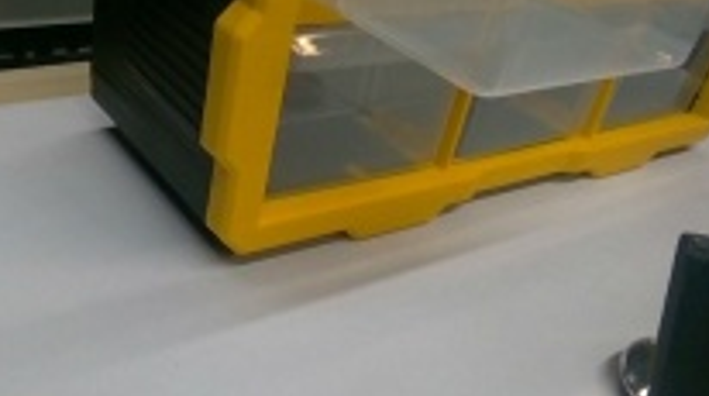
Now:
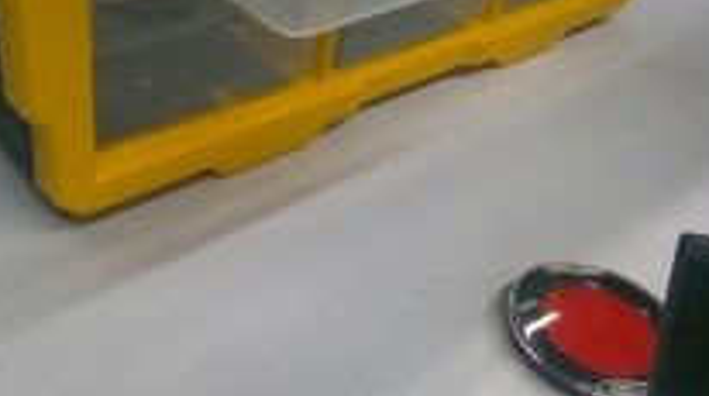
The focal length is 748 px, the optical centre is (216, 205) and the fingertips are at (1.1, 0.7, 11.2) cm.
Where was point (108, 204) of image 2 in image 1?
[263, 248]
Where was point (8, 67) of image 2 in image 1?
[211, 116]
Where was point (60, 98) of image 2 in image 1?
[248, 146]
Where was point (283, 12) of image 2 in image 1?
[470, 77]
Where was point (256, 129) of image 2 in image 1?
[388, 200]
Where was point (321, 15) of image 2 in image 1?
[502, 81]
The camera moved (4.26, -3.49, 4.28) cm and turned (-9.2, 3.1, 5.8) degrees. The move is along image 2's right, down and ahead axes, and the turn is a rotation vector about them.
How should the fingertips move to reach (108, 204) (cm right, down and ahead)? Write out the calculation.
In image 1: (263, 248)
Lens distortion: small
Corrected for the turn = (263, 248) rotated by (9.2, -3.1, -5.8) degrees = (221, 125)
Shift in x = 221 - 108 = 113 px
Pixels from centre = 221 - 216 = 5 px
Depth = (focal length · move right - pixels from centre · move ahead) / shift = (748 · 4.26 - 5 · 4.28) / 113 = (3186.48 - 21.4) / 113 = 3165.08 / 113 = 28.0 cm
Right of the camera = (x - centre x) · depth / focal length = (108 - 216) · 28.0 / 748 = -4.0 cm
Down from the camera = (y - centre y) · depth / focal length = (204 - 205) · 28.0 / 748 = 0.0 cm
From the fingertips = (right, down, depth) - fingertips = (-4.0, 0.0, 28.0) - (1.1, 0.7, 11.2) = (-5.1, -0.7, 16.8) cm
If I closed now, would that point be between the fingertips? no
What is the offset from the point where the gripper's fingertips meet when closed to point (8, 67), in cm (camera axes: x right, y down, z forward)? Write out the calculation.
In image 1: (211, 116)
Lens distortion: small
Corrected for the turn = (211, 116) rotated by (9.2, -3.1, -5.8) degrees = (154, -6)
Shift in x = 154 - 8 = 146 px
Pixels from centre = 154 - 216 = -62 px
Depth = (focal length · move right - pixels from centre · move ahead) / shift = (748 · 4.26 - (-62) · 4.28) / 146 = (3186.48 - (-265.36)) / 146 = 3451.84 / 146 = 23.6 cm
Right of the camera = (x - centre x) · depth / focal length = (8 - 216) · 23.6 / 748 = -6.6 cm
Down from the camera = (y - centre y) · depth / focal length = (67 - 205) · 23.6 / 748 = -4.4 cm
From the fingertips = (right, down, depth) - fingertips = (-6.6, -4.4, 23.6) - (1.1, 0.7, 11.2) = (-7.7, -5.1, 12.4) cm
If I closed now, would that point be between the fingertips? no
